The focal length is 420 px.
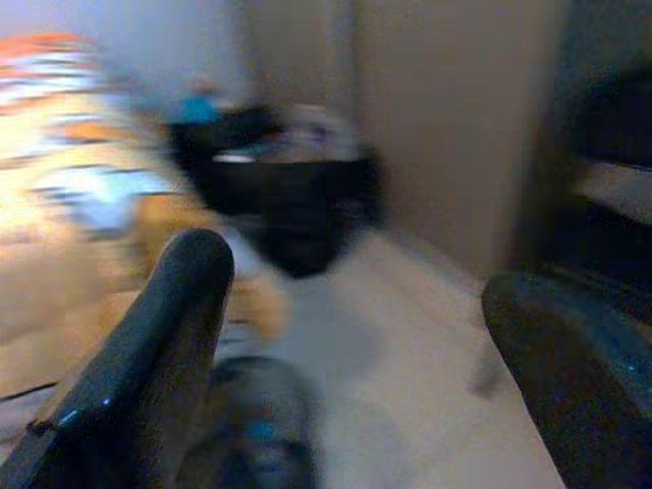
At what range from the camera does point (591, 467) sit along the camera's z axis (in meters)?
0.070

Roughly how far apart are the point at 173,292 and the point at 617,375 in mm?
74

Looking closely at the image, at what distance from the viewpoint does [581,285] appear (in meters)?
0.697

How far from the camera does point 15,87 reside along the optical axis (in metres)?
0.878

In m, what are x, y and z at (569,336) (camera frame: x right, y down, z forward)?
(0.042, 0.016, 0.073)

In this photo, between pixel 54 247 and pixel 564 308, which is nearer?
pixel 564 308

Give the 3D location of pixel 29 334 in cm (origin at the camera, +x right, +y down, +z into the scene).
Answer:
(-37.3, 11.1, 51.7)

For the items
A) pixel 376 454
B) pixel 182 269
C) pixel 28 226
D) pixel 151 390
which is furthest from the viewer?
pixel 376 454

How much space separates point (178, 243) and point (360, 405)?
2.954 ft

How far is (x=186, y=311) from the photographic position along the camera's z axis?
7.5cm

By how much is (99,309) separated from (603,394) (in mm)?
597

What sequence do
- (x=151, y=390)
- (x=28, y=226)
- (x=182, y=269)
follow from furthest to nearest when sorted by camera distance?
(x=28, y=226), (x=182, y=269), (x=151, y=390)

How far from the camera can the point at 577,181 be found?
78.9 cm

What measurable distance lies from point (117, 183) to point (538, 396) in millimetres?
593

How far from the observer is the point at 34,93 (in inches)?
32.80

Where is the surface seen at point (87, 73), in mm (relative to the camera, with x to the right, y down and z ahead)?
(-594, -418, 1017)

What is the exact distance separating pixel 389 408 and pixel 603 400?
906 mm

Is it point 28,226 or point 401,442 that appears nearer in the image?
point 28,226

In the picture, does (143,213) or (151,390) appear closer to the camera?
(151,390)

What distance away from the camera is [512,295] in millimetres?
91

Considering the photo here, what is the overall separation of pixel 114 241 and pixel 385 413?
0.649 metres

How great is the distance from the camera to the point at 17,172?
55.2 cm

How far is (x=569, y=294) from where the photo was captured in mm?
79
